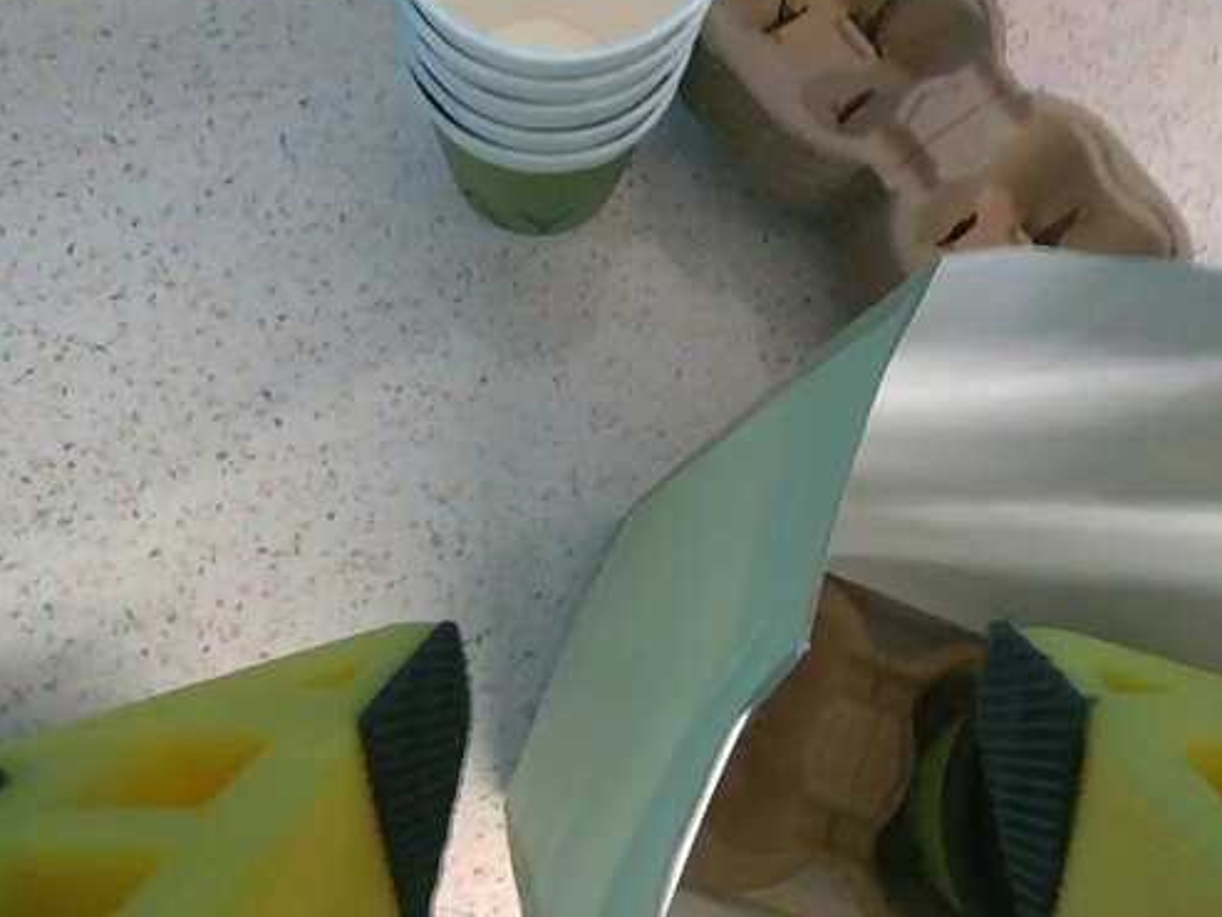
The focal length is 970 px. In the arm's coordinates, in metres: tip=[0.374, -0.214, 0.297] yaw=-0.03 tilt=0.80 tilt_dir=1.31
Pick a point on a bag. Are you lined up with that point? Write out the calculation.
Bag: pixel (1034, 447)
Spot straight below the gripper: (554, 629)
Error right in the image ~ 0.087 m
Error up in the image ~ 0.040 m
Image right, in the arm's axes = (cos(yaw), sin(yaw)) = (cos(-0.03), sin(-0.03)) = (1.000, -0.030)
Image up, in the arm's axes = (-sin(yaw), cos(yaw)) = (0.030, 1.000)
Move = error right * image right + error up * image up = 0.087 * (1.000, -0.030) + 0.040 * (0.030, 1.000) = (0.088, 0.037) m
Target = tip + move = (0.374, -0.214) + (0.088, 0.037) = (0.462, -0.177) m
Length of the move = sqrt(0.088**2 + 0.037**2) = 0.095 m
Lined up (within 0.02 m)? 0.095 >= 0.02, so no
